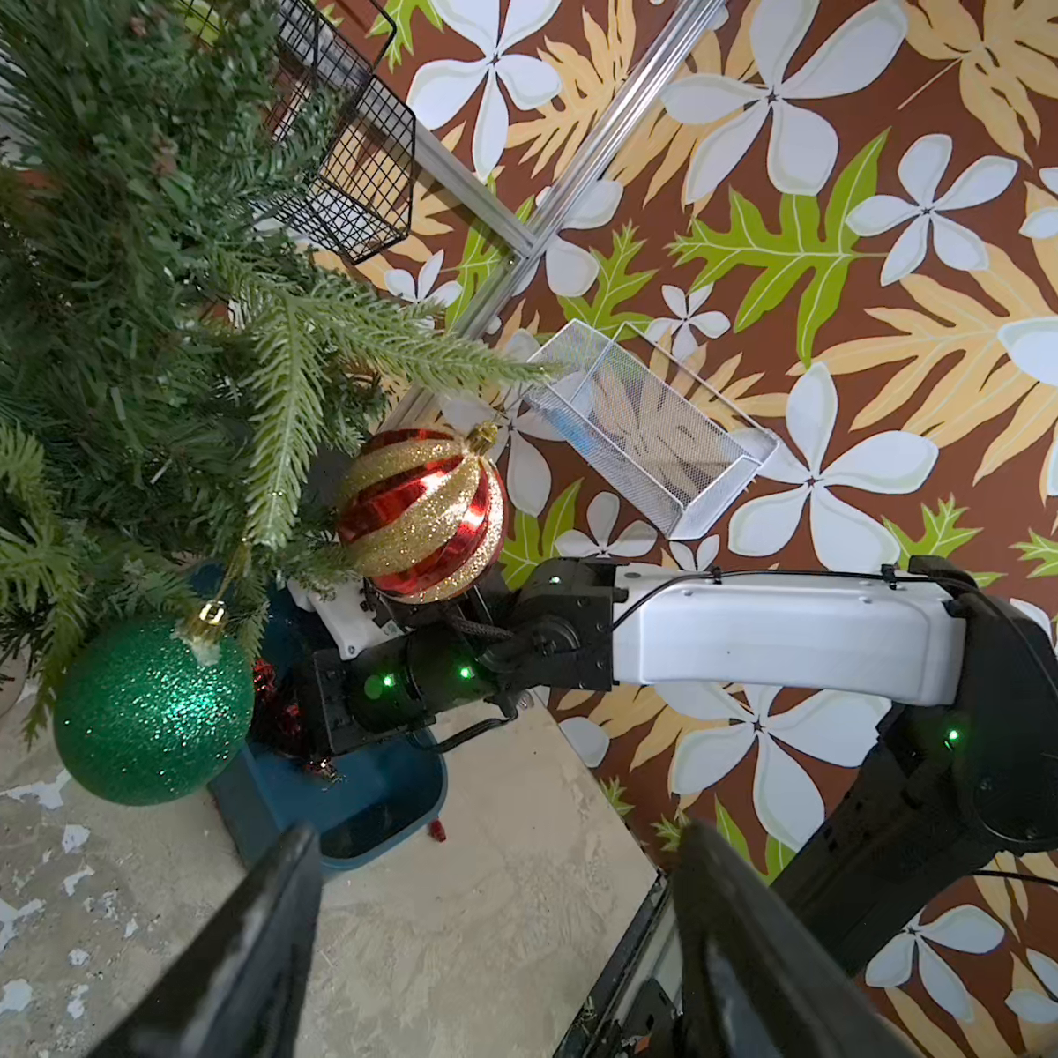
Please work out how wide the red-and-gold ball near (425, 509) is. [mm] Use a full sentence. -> A gripper closing on the red-and-gold ball near (425, 509) needs an opening of about 70 mm.
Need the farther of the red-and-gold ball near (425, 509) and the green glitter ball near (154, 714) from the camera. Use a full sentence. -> Checking the red-and-gold ball near (425, 509) against the green glitter ball near (154, 714), the farther from the camera turns out to be the red-and-gold ball.
